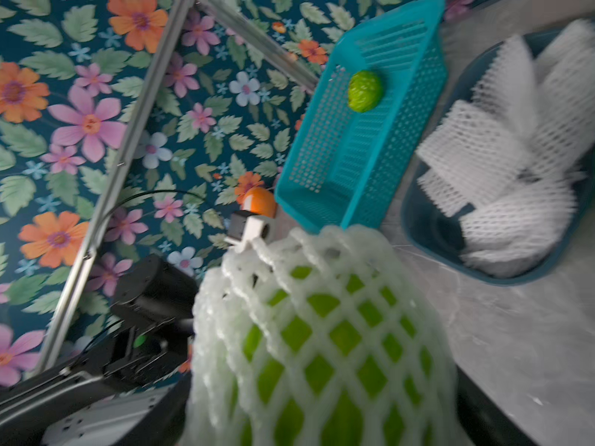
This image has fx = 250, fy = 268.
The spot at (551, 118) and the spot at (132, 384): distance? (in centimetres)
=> Approx. 52.4 cm.
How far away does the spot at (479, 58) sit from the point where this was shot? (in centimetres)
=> Approx. 28.7 cm.
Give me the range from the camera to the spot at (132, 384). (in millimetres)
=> Approx. 324 mm.
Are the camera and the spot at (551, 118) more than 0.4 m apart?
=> No.
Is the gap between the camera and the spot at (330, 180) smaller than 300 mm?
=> No.
